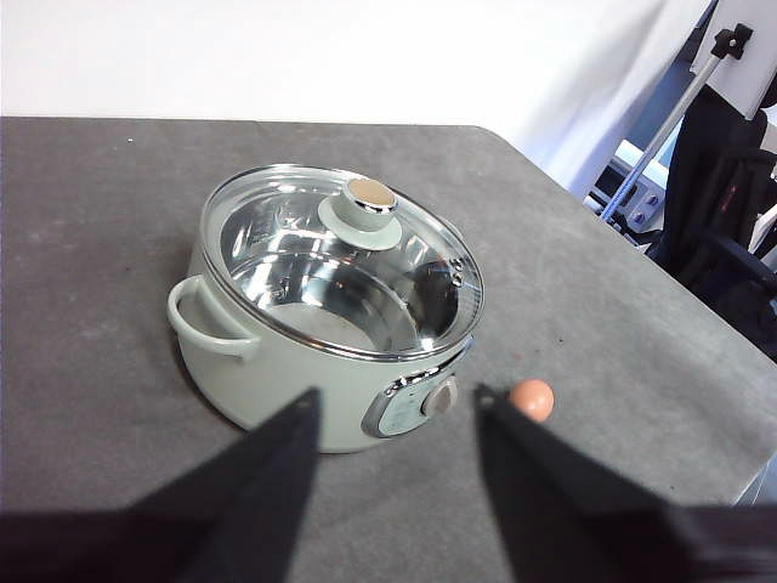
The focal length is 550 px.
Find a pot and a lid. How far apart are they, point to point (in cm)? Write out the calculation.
Pot: at (328, 284), depth ≈ 56.5 cm
Lid: at (410, 290), depth ≈ 53.8 cm
Gap in the image plane ≈ 8.4 cm
Depth gap = 56.5 - 53.8 = 2.7 cm
Distance = sqrt(gap in the image plane^2 + depth gap^2) = sqrt(8.4^2 + 2.7^2) = 8.8 cm
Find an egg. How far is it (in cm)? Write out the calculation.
Pixel: (532, 400)
Edges: (516, 383), (552, 410)
Span in pixels = sqrt((552 - 516)^2 + (410 - 383)^2) = 45 px
Real span ≈ 4.3 cm
Distance = focal length * real span / span in pixels = 550 * 4.3 / 45 = 52.6 cm
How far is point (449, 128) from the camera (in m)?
1.107
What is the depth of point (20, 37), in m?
0.600
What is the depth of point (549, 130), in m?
1.371
